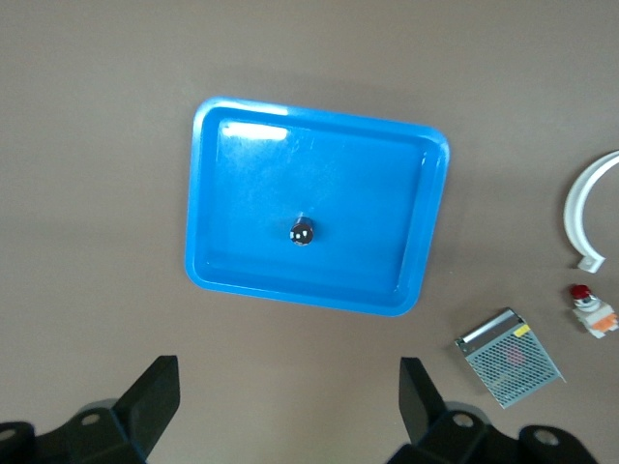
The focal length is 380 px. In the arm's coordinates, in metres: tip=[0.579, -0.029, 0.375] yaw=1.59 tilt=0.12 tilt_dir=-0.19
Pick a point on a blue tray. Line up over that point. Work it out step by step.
Blue tray: at (362, 179)
Spot straight below the gripper: (311, 230)
Offset right in the picture ≈ 0.071 m
Offset up in the picture ≈ 0.063 m
Picture right, in the arm's axes = (cos(yaw), sin(yaw)) = (cos(1.59), sin(1.59)) = (-0.019, 1.000)
Picture up, in the arm's axes = (-sin(yaw), cos(yaw)) = (-1.000, -0.019)
Move = offset right × picture right + offset up × picture up = 0.071 × (-0.019, 1.000) + 0.063 × (-1.000, -0.019) = (-0.064, 0.070) m
Target = tip + move = (0.579, -0.029) + (-0.064, 0.070) = (0.515, 0.041) m
Distance to move = √((-0.064)² + 0.070²) = 0.095 m
Lined up before the move (within 0.02 m)? 0.095 ≥ 0.02, so no
